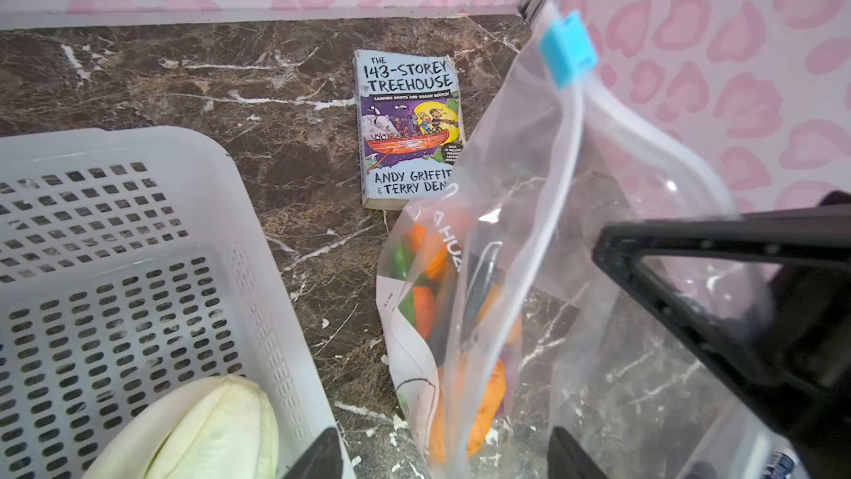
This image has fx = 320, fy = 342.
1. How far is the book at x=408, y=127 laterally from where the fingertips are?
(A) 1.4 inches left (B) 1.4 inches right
A
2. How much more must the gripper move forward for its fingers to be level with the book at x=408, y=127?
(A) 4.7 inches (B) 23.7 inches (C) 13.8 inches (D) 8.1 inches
C
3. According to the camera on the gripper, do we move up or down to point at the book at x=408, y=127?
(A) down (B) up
B
